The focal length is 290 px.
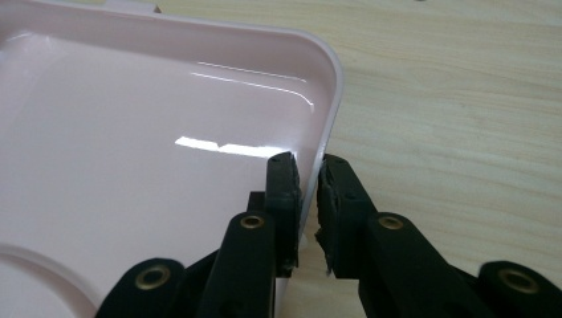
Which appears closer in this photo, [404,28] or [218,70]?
[218,70]

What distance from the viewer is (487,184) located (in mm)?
184

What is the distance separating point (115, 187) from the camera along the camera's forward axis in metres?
0.187

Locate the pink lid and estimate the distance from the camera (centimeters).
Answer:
[134, 133], 19.2 centimeters

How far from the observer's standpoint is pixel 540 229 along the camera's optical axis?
0.568ft

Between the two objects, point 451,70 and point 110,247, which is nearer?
point 110,247

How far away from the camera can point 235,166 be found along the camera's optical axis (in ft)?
0.594

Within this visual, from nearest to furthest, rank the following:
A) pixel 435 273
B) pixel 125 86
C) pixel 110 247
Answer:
pixel 435 273
pixel 110 247
pixel 125 86

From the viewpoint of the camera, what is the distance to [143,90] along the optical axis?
0.197m

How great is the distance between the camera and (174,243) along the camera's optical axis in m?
0.176

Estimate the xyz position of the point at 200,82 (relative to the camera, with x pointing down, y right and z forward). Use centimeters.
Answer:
(-5.0, -5.2, 19.0)

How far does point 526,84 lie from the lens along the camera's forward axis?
7.61 inches

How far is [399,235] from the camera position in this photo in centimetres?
6.7

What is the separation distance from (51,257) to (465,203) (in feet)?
0.876

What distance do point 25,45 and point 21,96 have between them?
4.0cm

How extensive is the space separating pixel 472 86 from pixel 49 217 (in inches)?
11.80

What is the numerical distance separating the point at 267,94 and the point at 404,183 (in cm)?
10.9

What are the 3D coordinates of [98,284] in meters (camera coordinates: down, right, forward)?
(0.077, -0.111, 0.175)
